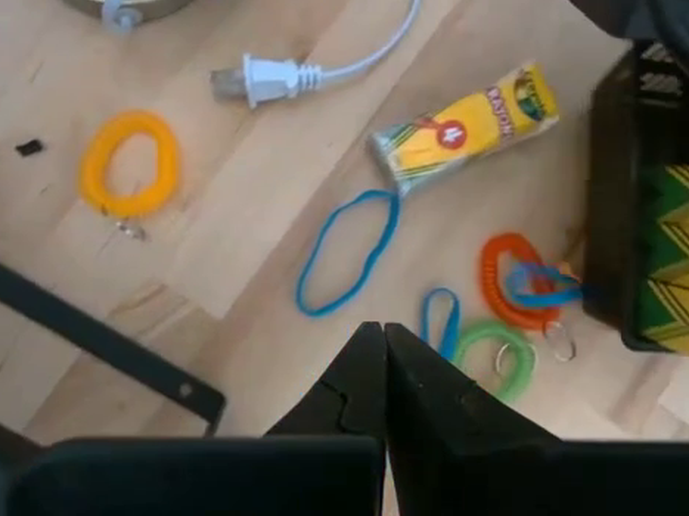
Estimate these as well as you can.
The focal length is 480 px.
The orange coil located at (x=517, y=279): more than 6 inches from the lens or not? Yes
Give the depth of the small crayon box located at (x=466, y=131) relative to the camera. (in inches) 9.5 inches
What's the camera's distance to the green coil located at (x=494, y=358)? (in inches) 10.3 inches
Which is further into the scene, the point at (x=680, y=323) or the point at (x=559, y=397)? The point at (x=559, y=397)
